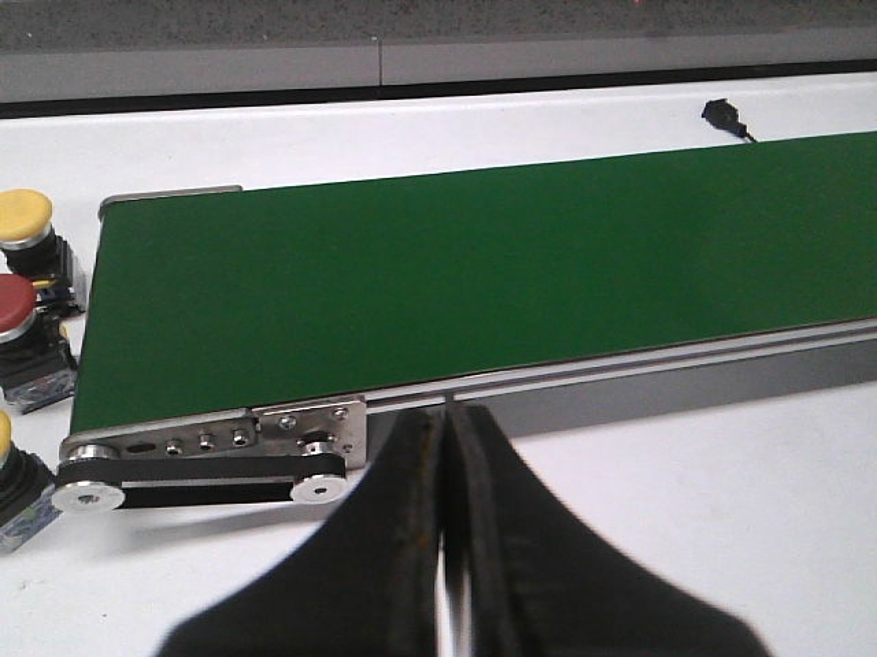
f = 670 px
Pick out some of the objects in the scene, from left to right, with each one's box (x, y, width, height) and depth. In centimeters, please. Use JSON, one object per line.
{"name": "green conveyor belt", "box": [73, 133, 804, 298], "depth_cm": 34.4}
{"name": "black cable connector", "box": [702, 99, 54, 43], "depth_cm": 58.7}

